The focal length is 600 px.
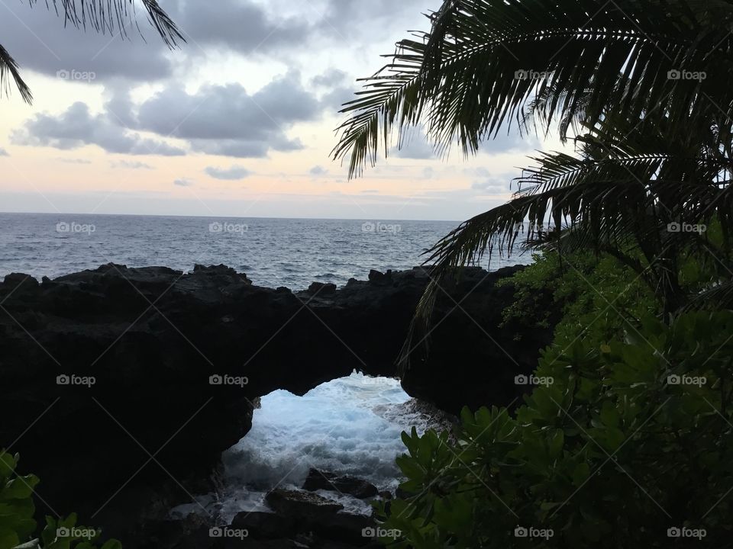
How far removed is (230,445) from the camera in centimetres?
1307

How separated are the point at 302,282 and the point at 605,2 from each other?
27158mm

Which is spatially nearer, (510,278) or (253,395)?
(510,278)

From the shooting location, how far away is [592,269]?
28.3 ft

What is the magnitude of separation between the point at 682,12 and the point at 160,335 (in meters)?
9.32

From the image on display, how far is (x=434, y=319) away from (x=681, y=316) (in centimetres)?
935

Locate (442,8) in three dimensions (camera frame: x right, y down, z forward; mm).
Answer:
(378, -1323, 2961)

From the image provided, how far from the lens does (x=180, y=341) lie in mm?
10711

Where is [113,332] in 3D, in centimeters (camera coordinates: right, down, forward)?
(-427, 97, 1004)

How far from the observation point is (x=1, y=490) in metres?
1.83

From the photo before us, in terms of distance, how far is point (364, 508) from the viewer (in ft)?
38.0

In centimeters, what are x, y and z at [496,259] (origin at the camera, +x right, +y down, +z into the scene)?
(566, -65, 2589)

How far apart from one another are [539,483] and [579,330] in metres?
4.77

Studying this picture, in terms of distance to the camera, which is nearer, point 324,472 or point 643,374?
point 643,374

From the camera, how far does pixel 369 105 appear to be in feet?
13.7

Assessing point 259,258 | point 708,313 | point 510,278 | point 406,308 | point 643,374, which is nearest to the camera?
point 643,374

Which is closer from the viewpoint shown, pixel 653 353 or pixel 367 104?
pixel 653 353

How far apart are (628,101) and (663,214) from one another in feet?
2.35

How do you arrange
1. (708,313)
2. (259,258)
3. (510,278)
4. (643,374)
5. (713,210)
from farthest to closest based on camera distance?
(259,258)
(510,278)
(713,210)
(708,313)
(643,374)

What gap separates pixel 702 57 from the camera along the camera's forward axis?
3045 millimetres

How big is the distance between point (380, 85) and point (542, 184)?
2.01 m

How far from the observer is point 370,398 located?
20.6 m

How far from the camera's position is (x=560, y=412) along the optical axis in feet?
7.65
